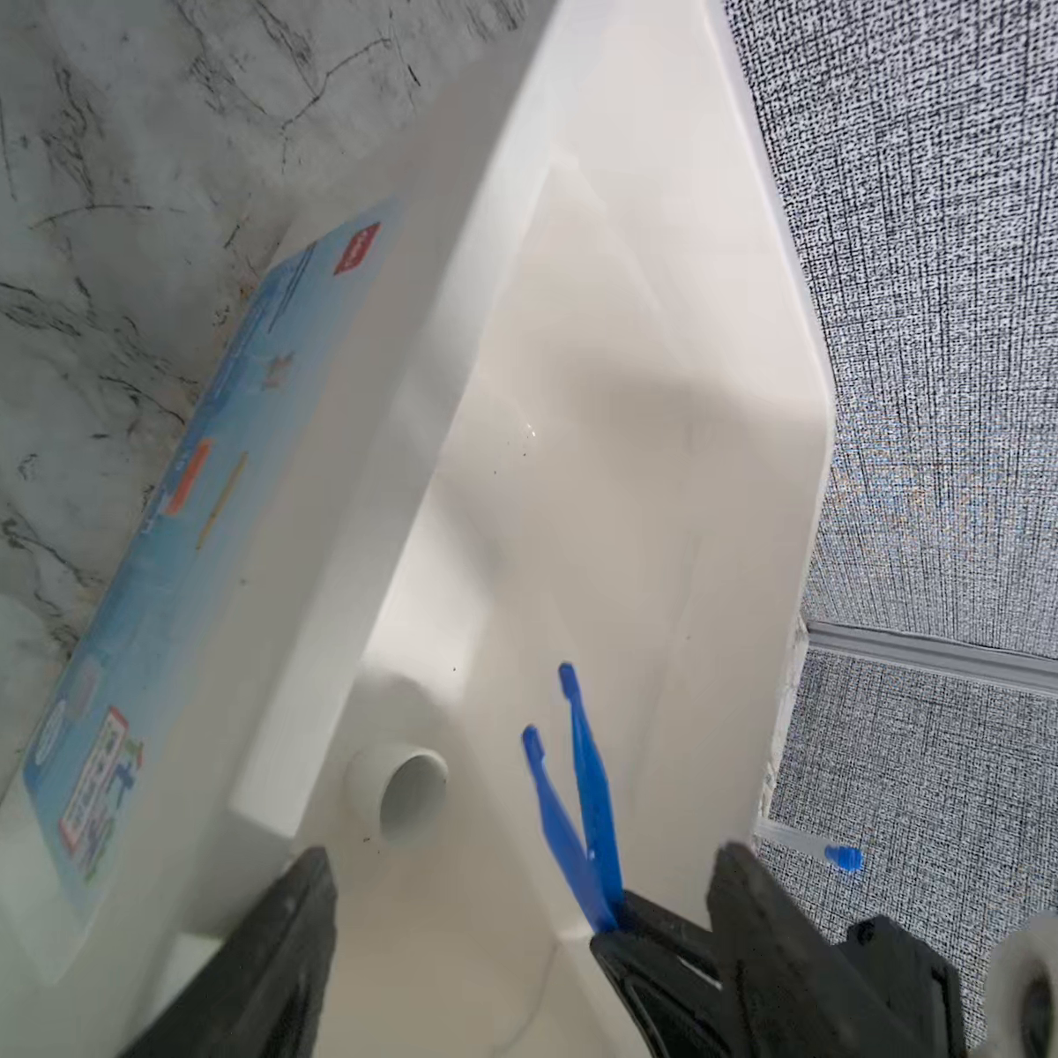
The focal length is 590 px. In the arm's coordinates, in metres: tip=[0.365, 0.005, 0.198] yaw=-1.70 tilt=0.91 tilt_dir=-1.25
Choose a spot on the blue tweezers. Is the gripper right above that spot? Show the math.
Blue tweezers: pixel (591, 868)
Where the gripper would land: (116, 650)
Gap right in the picture ≈ 0.082 m
Gap up in the picture ≈ -0.055 m
Picture right, in the arm's axes = (cos(yaw), sin(yaw)) = (cos(-1.70), sin(-1.70)) = (-0.129, -0.992)
Picture up, in the arm's axes = (-sin(yaw), cos(yaw)) = (0.992, -0.129)
Move = gap right × picture right + gap up × picture up = 0.082 × (-0.129, -0.992) + (-0.055) × (0.992, -0.129) = (-0.065, -0.074) m
New position = tip + move = (0.365, 0.005) + (-0.065, -0.074) = (0.300, -0.069) m
Distance to move = √((-0.065)² + (-0.074)²) = 0.098 m
Lined up (within 0.02 m)? 0.098 ≥ 0.02, so no
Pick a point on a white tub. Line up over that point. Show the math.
White tub: pixel (608, 324)
Where the gripper would land: (116, 650)
Gap right in the picture ≈ 0.175 m
Gap up in the picture ≈ 0.123 m
Picture right, in the arm's axes = (cos(yaw), sin(yaw)) = (cos(-1.70), sin(-1.70)) = (-0.129, -0.992)
Picture up, in the arm's axes = (-sin(yaw), cos(yaw)) = (0.992, -0.129)
Move = gap right × picture right + gap up × picture up = 0.175 × (-0.129, -0.992) + 0.123 × (0.992, -0.129) = (0.099, -0.189) m
New position = tip + move = (0.365, 0.005) + (0.099, -0.189) = (0.464, -0.184) m
Distance to move = √(0.099² + (-0.189)²) = 0.213 m
Lined up to begin with (within 0.02 m)? 0.213 ≥ 0.02, so no
